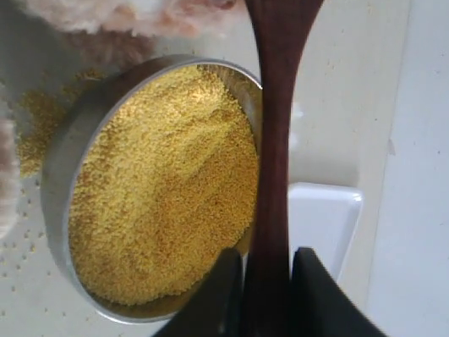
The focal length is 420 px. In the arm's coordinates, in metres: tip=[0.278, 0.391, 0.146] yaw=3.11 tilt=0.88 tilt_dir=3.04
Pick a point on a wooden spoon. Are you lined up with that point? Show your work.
Wooden spoon: at (282, 8)
Spot straight below the gripper: (79, 176)
Error right in the picture: about 0.013 m
Error up in the picture: about 0.072 m
Picture right, in the arm's axes = (cos(yaw), sin(yaw)) = (cos(3.11), sin(3.11)) = (-1.000, 0.032)
Picture up, in the arm's axes = (-sin(yaw), cos(yaw)) = (-0.032, -1.000)
Move = error right * picture right + error up * picture up = 0.013 * (-1.000, 0.032) + 0.072 * (-0.032, -1.000) = (-0.015, -0.072) m
New position = tip + move = (0.278, 0.391) + (-0.015, -0.072) = (0.263, 0.319) m
Length of the move = sqrt((-0.015)^2 + (-0.072)^2) = 0.074 m
Lined up (within 0.02 m)? 0.074 >= 0.02, so no
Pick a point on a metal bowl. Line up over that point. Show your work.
Metal bowl: at (98, 104)
Spot straight below the gripper: (79, 176)
Error right in the picture: about 0.010 m
Error up in the picture: about 0.030 m
Picture right, in the arm's axes = (cos(yaw), sin(yaw)) = (cos(3.11), sin(3.11)) = (-1.000, 0.032)
Picture up, in the arm's axes = (-sin(yaw), cos(yaw)) = (-0.032, -1.000)
Move = error right * picture right + error up * picture up = 0.010 * (-1.000, 0.032) + 0.030 * (-0.032, -1.000) = (-0.011, -0.030) m
New position = tip + move = (0.278, 0.391) + (-0.011, -0.030) = (0.267, 0.361) m
Length of the move = sqrt((-0.011)^2 + (-0.030)^2) = 0.032 m
Lined up before moving (within 0.02 m)? 0.032 >= 0.02, so no
